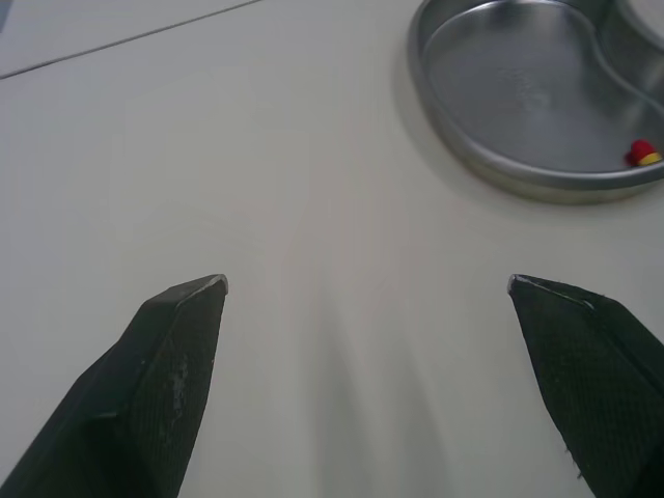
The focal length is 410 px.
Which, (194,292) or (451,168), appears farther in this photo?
(451,168)

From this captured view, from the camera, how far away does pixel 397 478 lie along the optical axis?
138mm

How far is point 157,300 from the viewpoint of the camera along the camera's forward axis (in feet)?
0.247

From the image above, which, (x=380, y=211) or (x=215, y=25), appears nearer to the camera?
(x=380, y=211)

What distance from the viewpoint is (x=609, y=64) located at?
0.212m

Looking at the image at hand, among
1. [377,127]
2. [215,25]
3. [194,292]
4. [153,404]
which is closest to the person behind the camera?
[153,404]

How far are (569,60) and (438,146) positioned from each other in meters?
0.093

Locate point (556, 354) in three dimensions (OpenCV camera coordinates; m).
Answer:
(0.044, 0.021, 0.081)

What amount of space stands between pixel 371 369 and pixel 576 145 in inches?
5.63

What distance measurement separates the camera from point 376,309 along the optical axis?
0.555 ft

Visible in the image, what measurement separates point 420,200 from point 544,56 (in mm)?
121

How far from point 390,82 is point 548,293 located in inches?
7.42

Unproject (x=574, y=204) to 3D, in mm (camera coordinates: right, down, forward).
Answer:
(106, -20, 180)

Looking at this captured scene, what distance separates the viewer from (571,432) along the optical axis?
7.5cm

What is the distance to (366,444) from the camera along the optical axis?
0.145m

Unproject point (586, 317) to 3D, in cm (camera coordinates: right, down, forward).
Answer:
(4.4, 1.2, 7.2)

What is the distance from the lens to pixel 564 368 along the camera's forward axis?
0.255 ft

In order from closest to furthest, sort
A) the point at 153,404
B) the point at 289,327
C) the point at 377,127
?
the point at 153,404 → the point at 289,327 → the point at 377,127

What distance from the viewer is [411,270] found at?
17.5 centimetres

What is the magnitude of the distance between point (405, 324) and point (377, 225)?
0.049 meters

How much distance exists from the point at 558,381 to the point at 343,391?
0.090 meters

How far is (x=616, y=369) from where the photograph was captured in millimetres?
64

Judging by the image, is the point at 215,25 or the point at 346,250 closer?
the point at 346,250
